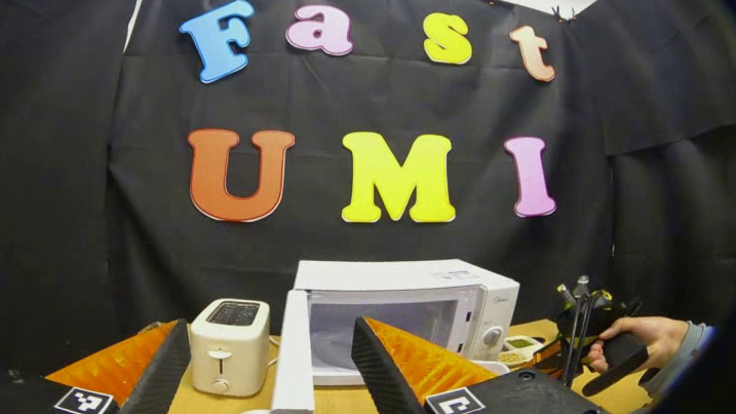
Say how far the toaster located at (231,345) is from the spot at (366,125). (Unit: cm) No need to be exact. Answer in a sentence.
=> The distance is about 75 cm.
From the camera's viewpoint, is the spot at (433,160) closer in than the toaster located at (231,345)?
=> no
Estimate the distance that separates the spot at (244,185) and the spot at (433,160). (Unit: cm) No need to be exact. Tell me briefly.
=> Around 55 cm.
Tell me how far into the scene the spot at (271,118) sits, measured from the camera. (Unit: cm) No need to be exact. Tell me briefly.
=> 87 cm from the camera.
Find the distance between the spot at (52,76) and the camera. (Unit: cm) No need to be exact. Tell me briefly.
=> Roughly 45 cm.
Let me check the distance from the spot at (286,132) to the spot at (52,76). (Unit: cm) No need to be exact. Tell me briefly.
=> Close to 68 cm.
What's the distance to the spot at (286,132) from the camera position in cm? No need to be exact. Tell me briefly.
=> 88 cm from the camera.
